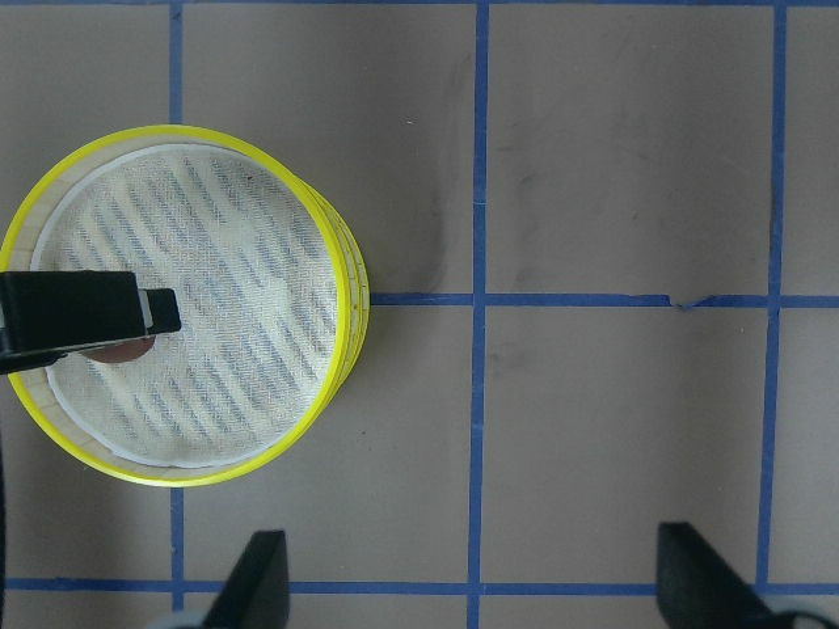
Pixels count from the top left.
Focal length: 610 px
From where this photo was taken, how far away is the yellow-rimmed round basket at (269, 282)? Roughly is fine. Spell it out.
forty centimetres
